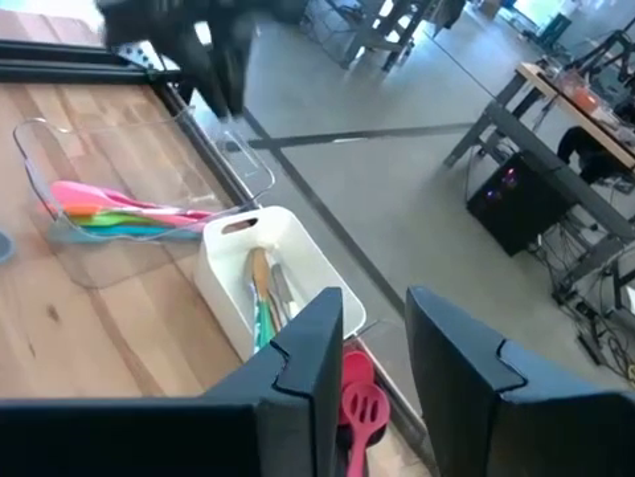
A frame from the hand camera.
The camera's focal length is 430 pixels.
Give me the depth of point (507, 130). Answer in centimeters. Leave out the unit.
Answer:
273.9
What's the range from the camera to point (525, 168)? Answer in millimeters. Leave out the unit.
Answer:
2518
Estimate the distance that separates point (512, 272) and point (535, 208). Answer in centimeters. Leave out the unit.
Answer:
41.0
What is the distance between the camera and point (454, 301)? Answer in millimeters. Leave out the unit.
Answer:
2170
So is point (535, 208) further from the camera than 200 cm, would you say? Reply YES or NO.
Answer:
YES
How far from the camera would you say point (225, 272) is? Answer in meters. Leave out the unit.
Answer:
0.564
